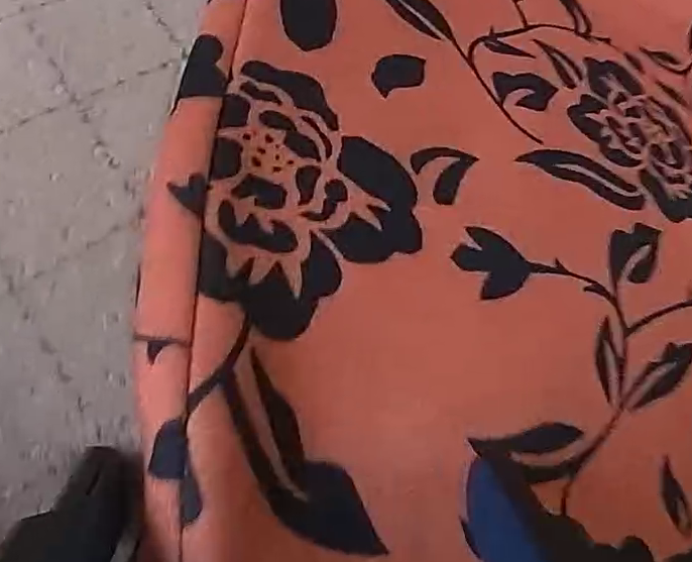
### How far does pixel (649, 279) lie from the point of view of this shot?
6.7 inches.

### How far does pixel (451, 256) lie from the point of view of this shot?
5.7 inches.

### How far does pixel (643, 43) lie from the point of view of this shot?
9.4 inches.

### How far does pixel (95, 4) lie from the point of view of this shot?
5.8 inches.

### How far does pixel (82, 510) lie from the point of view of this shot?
3.4 inches.

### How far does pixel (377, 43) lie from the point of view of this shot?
6.6 inches.

